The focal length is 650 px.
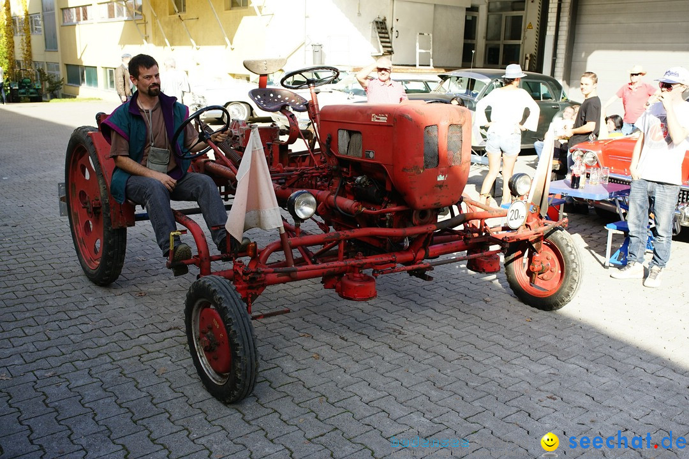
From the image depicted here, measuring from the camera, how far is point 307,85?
572 cm

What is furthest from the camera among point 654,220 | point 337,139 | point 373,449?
point 654,220

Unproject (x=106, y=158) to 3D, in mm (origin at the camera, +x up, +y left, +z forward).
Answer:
(513, 1713, 4691)

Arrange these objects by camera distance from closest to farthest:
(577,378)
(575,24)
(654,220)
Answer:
1. (577,378)
2. (654,220)
3. (575,24)

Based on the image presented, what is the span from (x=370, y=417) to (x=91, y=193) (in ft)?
10.1

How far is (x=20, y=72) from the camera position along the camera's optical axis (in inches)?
1260

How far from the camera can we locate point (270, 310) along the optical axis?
16.1 feet

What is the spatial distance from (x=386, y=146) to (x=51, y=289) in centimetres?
297

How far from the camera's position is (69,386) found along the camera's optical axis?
3.70m

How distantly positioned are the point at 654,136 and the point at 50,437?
487cm

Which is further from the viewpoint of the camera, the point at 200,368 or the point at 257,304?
the point at 257,304

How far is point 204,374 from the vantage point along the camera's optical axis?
11.9 feet

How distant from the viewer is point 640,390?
3.75m

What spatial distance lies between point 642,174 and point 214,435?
4075mm

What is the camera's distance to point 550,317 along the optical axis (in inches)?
190

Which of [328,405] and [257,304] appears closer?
[328,405]

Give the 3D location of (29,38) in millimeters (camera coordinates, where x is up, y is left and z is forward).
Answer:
(10002, 16514, 34062)

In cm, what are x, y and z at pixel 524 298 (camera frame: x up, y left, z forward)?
(-53, -139, 502)

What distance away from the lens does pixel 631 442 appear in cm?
322

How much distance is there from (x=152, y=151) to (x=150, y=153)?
22 mm

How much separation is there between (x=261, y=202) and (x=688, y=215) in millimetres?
4260

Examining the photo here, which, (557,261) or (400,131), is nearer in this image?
(400,131)

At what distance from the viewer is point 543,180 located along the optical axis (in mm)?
4605
